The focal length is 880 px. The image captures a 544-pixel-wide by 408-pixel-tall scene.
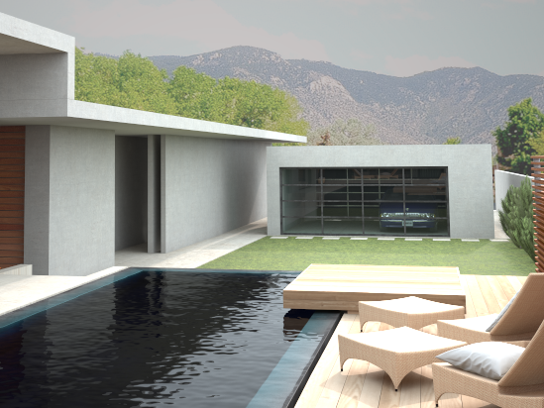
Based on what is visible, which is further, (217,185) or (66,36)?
(217,185)

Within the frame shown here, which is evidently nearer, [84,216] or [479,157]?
[84,216]

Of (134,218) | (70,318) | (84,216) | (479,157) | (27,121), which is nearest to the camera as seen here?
(70,318)

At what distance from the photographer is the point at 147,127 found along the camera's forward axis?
17.0 metres

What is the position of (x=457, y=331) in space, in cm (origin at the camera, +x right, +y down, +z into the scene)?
(159, 108, 794)

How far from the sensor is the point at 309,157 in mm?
27546

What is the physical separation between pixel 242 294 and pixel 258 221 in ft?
73.1

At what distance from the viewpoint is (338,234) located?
27.6 metres

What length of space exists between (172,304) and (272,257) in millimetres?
10695

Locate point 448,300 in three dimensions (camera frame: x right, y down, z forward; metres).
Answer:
(1.91, 1.03, 9.95)

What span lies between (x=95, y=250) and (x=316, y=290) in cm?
831

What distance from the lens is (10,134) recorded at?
15.6 meters

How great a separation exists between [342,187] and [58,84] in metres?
16.2

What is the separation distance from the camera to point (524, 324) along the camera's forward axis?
765 cm

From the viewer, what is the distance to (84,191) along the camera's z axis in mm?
16881

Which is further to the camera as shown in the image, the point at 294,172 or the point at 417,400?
the point at 294,172

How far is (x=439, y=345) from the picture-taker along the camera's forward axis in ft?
23.6

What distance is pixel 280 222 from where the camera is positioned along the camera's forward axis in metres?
27.9

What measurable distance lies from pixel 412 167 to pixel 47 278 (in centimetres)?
1621

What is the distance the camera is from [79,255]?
16.7 m

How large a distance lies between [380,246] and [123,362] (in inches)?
678

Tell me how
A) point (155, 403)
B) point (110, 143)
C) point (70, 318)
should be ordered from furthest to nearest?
point (110, 143), point (70, 318), point (155, 403)

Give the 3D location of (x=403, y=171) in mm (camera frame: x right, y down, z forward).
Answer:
(4007, -1007, 27188)
